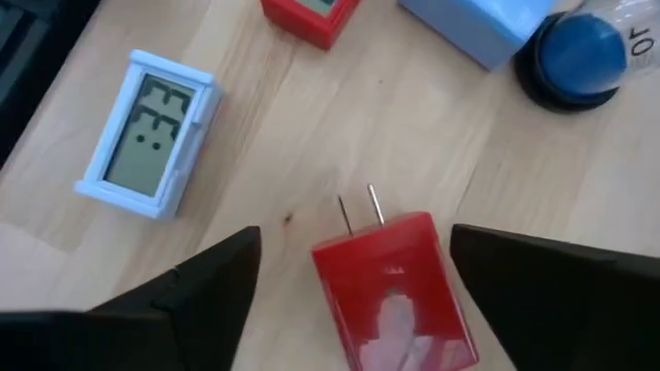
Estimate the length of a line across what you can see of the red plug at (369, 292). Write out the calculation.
Actual size: about 4.2 cm
Endpoints: (329, 307), (443, 267)
Size in the image = sqrt((443 - 329)^2 + (307 - 267)^2) = 121 px
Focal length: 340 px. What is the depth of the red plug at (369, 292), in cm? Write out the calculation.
Distance from the camera = focal length * actual size / size in the image = 340 * 4.2 / 121 = 11.8 cm
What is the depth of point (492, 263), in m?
0.085
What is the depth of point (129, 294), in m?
0.064
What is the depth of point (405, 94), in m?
0.152
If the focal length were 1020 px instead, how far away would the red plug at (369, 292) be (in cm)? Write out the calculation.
Distance from the camera = focal length * actual size / size in the image = 1020 * 4.2 / 121 = 35.4 cm
